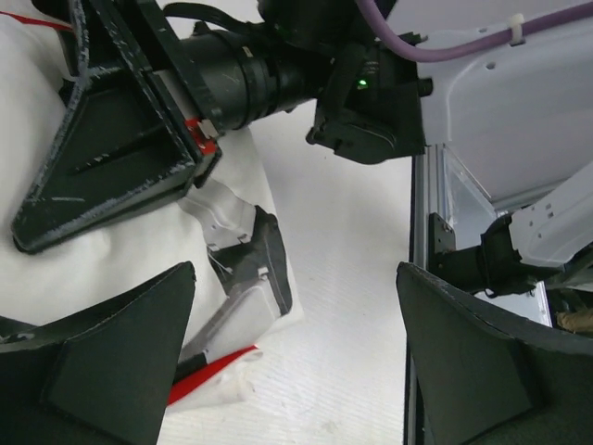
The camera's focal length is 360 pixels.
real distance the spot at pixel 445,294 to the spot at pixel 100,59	0.18 m.
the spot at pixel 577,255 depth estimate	0.42 m.
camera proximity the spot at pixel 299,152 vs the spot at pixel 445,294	The spot at pixel 445,294.
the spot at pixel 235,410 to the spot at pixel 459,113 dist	0.26 m.
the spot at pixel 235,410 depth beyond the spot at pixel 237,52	0.06 m.
